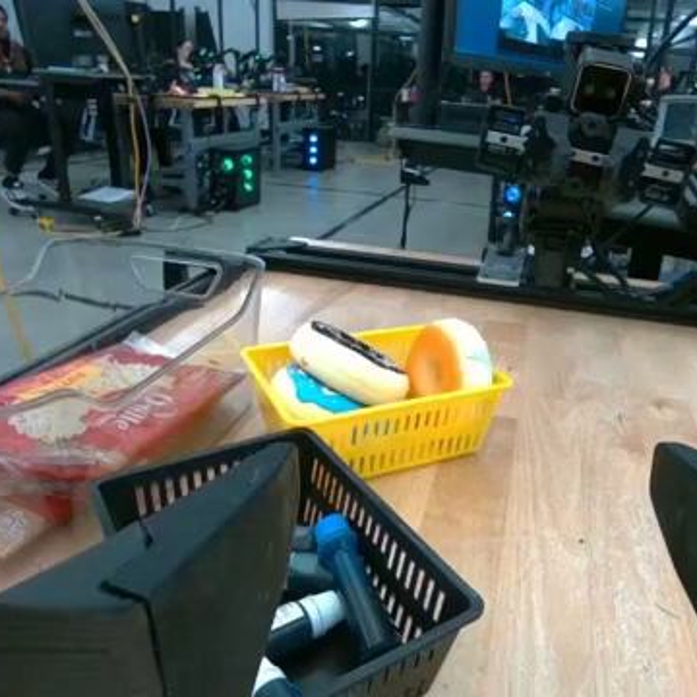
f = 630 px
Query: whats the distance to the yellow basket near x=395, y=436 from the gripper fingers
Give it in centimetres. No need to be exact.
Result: 28
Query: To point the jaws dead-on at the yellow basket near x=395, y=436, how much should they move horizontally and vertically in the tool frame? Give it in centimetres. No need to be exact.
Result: 2 left / 12 down
